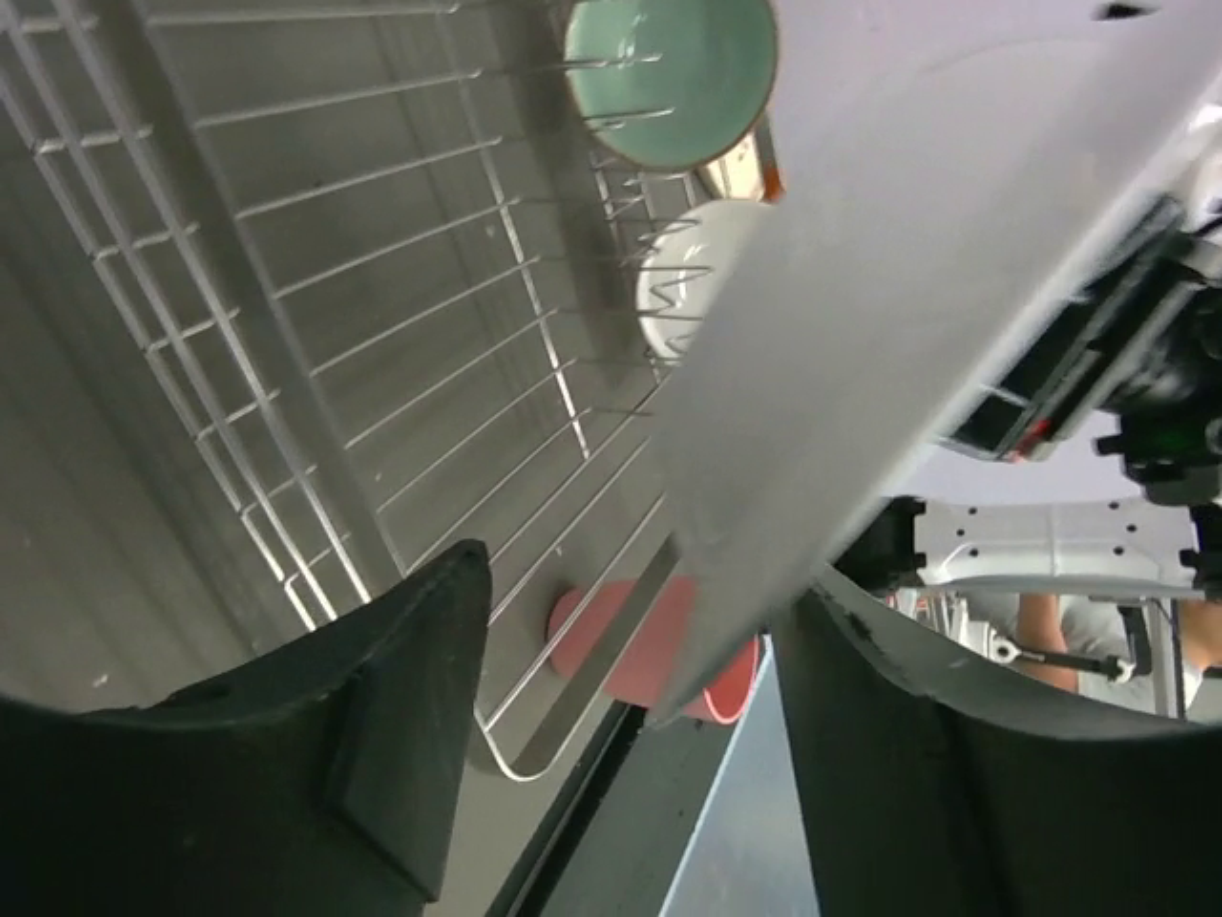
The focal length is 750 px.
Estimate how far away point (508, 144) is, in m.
0.419
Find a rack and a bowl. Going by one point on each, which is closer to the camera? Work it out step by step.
Rack: pixel (375, 306), depth: about 33.4 cm
Bowl: pixel (673, 77), depth: about 43.4 cm
Compare the depths: 33.4 < 43.4
Closer: rack
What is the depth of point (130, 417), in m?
0.243
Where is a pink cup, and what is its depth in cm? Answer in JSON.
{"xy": [638, 679], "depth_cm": 39.2}
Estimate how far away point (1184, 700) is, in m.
1.098
